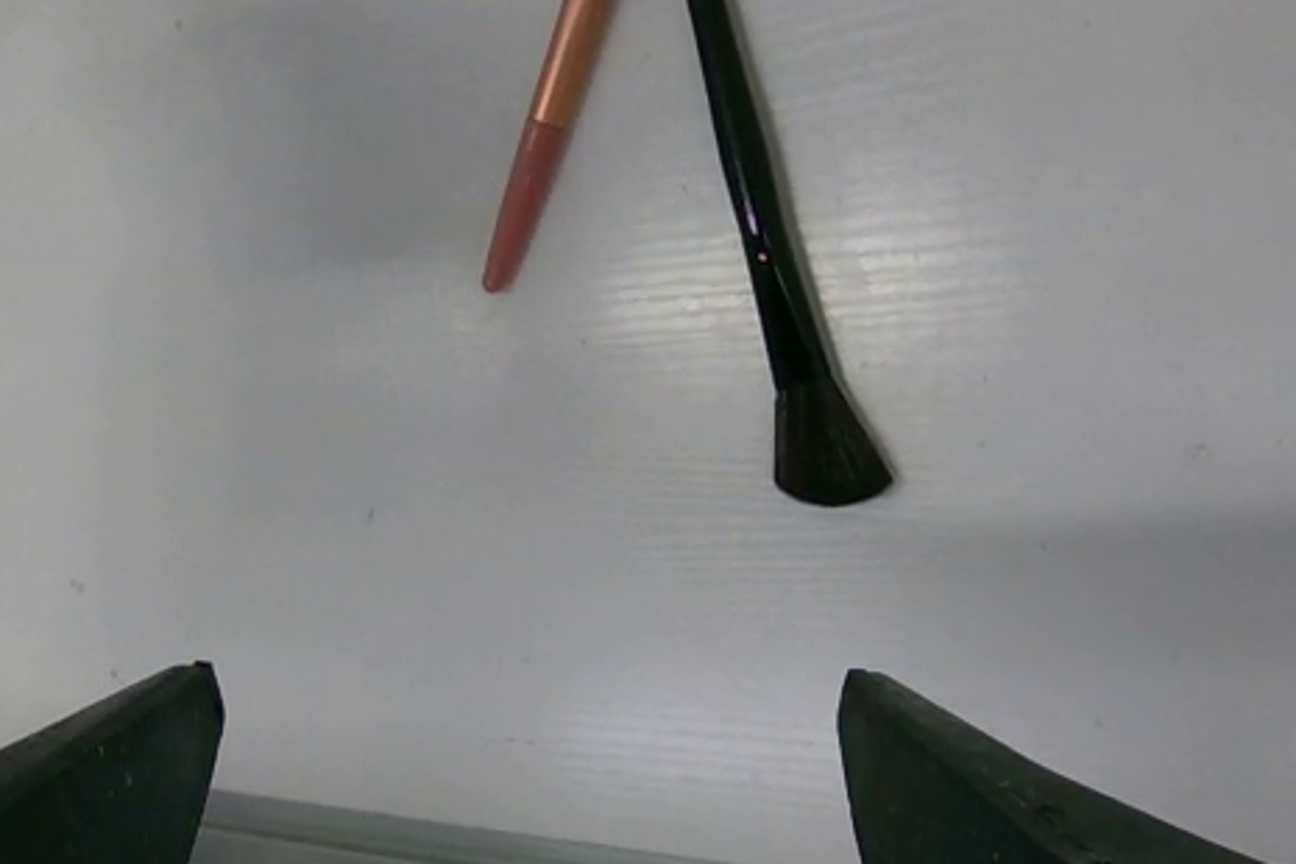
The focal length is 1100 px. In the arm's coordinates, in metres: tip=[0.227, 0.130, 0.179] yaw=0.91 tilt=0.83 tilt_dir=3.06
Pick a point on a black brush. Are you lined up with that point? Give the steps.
Black brush: pixel (829, 458)
Going straight down, the gripper lands at: (869, 521)
Offset right in the image: about -0.009 m
Offset up in the image: about 0.017 m
Image right, in the arm's axes = (cos(yaw), sin(yaw)) = (cos(0.91), sin(0.91)) = (0.614, 0.790)
Image up, in the arm's axes = (-sin(yaw), cos(yaw)) = (-0.790, 0.614)
Move = offset right * image right + offset up * image up = -0.009 * (0.614, 0.790) + 0.017 * (-0.790, 0.614) = (-0.019, 0.003) m
Goal = tip + move = (0.227, 0.130) + (-0.019, 0.003) = (0.208, 0.133) m
Length of the move = sqrt((-0.019)^2 + 0.003^2) = 0.019 m
Lined up (within 0.02 m)? 0.019 < 0.02, so yes
